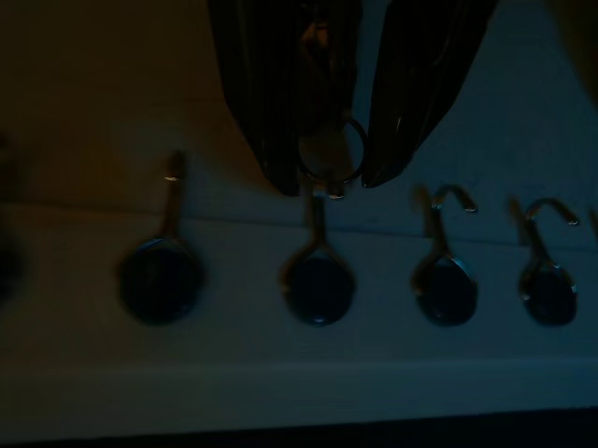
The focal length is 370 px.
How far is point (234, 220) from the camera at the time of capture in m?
0.10

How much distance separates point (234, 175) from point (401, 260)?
5.6cm

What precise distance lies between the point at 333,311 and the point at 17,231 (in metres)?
0.08

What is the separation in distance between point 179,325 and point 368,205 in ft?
0.21

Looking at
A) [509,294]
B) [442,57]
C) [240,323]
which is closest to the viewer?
[442,57]

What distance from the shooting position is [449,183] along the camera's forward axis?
0.432 feet

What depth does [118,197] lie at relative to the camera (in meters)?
0.09

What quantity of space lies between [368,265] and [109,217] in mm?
71

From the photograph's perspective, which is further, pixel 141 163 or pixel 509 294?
pixel 509 294

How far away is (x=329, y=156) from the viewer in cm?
11.2

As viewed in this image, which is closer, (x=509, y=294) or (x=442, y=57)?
(x=442, y=57)

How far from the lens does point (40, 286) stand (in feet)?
0.27

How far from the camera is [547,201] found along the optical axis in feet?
0.45

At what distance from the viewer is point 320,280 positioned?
100 millimetres

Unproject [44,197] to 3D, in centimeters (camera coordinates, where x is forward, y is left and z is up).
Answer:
(8.8, 6.1, 0.8)

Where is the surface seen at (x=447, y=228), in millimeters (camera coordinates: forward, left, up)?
(124, -50, 1)

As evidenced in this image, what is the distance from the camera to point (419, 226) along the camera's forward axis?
0.394 feet
